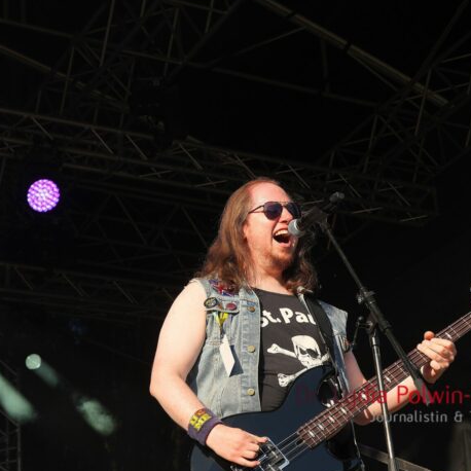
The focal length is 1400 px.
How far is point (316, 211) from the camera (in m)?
3.87
